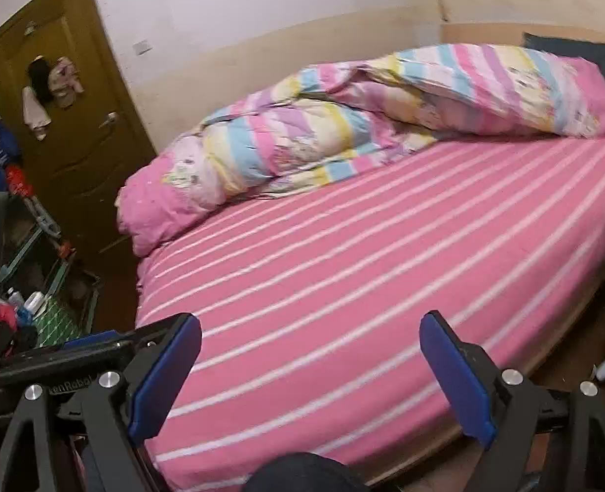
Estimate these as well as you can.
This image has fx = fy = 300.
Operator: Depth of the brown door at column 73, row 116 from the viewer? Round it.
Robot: 1.30 meters
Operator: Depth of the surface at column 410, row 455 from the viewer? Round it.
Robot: 0.43 meters
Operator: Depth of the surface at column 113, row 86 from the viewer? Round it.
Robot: 1.33 meters
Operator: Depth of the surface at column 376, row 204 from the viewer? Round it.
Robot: 0.67 meters
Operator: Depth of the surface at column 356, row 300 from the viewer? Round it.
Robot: 0.47 meters
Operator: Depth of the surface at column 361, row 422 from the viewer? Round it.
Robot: 0.35 meters
